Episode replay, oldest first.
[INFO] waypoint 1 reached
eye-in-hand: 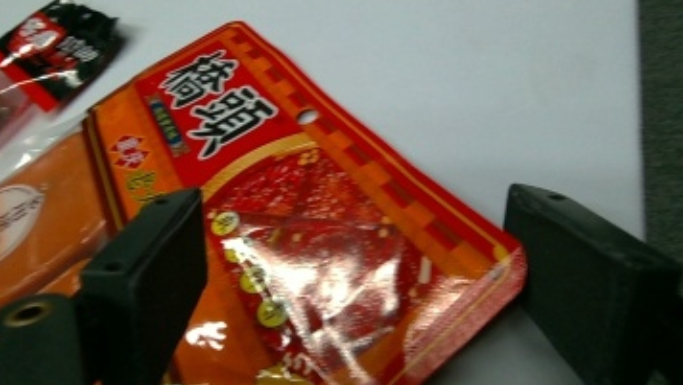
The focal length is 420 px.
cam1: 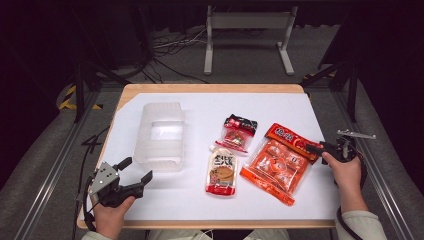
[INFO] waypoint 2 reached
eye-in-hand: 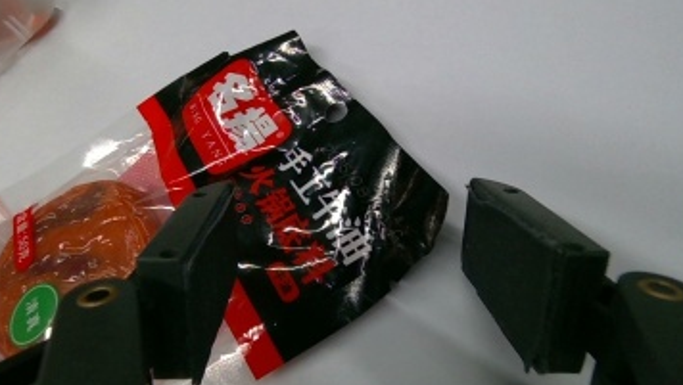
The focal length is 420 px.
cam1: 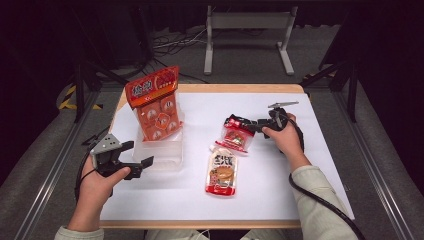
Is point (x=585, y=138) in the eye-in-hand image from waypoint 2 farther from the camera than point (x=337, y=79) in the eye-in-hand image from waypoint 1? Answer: nope
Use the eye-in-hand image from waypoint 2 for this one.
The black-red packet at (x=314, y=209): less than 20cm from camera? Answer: yep
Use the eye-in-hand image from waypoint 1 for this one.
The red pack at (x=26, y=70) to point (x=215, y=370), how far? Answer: 22.9cm
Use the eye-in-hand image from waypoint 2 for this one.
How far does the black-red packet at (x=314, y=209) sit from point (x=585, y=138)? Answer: 7.9cm
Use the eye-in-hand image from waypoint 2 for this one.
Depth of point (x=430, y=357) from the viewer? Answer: 10.2cm
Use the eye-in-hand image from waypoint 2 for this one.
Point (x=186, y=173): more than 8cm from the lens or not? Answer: yep
